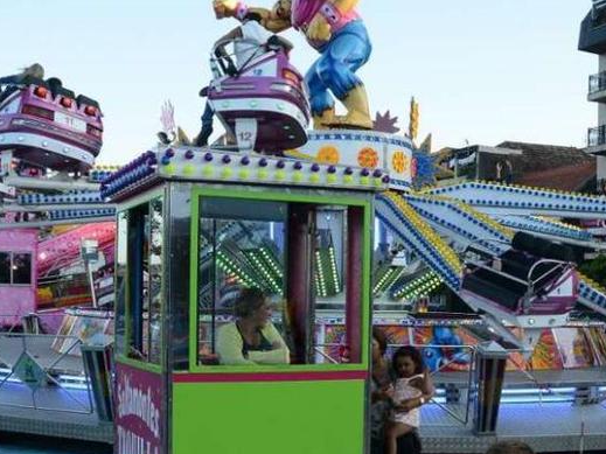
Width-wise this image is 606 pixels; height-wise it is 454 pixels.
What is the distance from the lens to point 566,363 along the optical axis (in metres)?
14.9

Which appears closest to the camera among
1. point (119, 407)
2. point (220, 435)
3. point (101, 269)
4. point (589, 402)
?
point (220, 435)

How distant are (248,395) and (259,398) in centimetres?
8

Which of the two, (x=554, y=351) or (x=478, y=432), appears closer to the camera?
(x=478, y=432)

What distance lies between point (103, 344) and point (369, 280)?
4.15m

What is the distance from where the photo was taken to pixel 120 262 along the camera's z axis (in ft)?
22.5

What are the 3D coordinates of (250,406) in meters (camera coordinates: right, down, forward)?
(-0.31, 1.07, 5.72)

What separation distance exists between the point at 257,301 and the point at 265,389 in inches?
24.1

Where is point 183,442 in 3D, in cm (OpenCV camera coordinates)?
(-69, 125, 556)

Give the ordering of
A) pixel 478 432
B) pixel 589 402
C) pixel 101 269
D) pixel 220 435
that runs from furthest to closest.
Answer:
1. pixel 101 269
2. pixel 589 402
3. pixel 478 432
4. pixel 220 435

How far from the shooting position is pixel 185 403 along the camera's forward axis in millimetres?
5587

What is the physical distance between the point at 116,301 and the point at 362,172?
2.12 m

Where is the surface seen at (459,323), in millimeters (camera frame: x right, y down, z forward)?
(2353, 1457, 14331)

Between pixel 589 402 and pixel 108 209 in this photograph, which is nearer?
pixel 589 402

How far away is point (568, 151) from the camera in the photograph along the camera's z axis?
62.2 m

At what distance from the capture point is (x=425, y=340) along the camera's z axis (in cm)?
1394

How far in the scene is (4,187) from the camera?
41.7 feet

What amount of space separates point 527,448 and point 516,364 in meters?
10.7

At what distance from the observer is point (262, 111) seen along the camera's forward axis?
8.18m

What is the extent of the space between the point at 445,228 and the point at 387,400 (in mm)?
7999

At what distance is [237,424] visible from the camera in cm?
569

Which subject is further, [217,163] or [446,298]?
[446,298]

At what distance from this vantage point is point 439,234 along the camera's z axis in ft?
49.2
